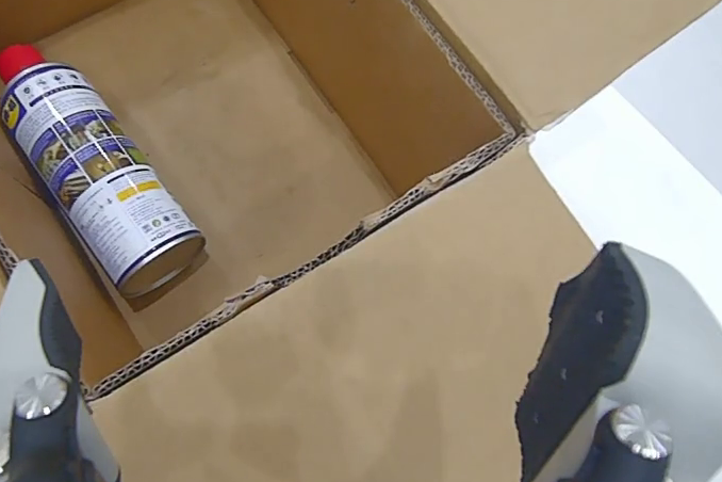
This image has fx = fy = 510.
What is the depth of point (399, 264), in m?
0.222
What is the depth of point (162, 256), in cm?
31.5
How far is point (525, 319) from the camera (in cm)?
21.8
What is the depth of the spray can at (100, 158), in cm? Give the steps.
Actual size ≈ 6.5 cm
Edge pixels: (48, 198), (130, 137)
Apparent size = √((130 − 48)² + (198 − 137)²) = 102 px
Distance = focal length × actual size / apparent size = 510 × 6.5 / 102 = 32.5 cm
